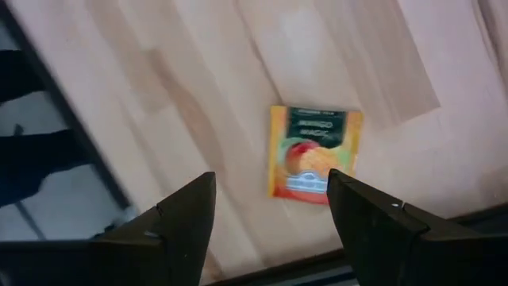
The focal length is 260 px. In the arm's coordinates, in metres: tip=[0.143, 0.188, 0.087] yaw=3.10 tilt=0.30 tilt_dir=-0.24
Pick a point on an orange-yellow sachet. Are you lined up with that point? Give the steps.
Orange-yellow sachet: pixel (315, 153)
Where the gripper would land: (302, 129)
Offset right in the image: about 0.011 m
Offset up in the image: about -0.019 m
Image right, in the arm's axes = (cos(yaw), sin(yaw)) = (cos(3.10), sin(3.10)) = (-0.999, 0.042)
Image up, in the arm's axes = (-sin(yaw), cos(yaw)) = (-0.042, -0.999)
Move = offset right * image right + offset up * image up = 0.011 * (-0.999, 0.042) + (-0.019) * (-0.042, -0.999) = (-0.010, 0.019) m
Target = tip + move = (0.143, 0.188) + (-0.010, 0.019) = (0.133, 0.207) m
Length of the move = sqrt((-0.010)^2 + 0.019^2) = 0.021 m
Lined up (within 0.02 m)? 0.021 >= 0.02, so no
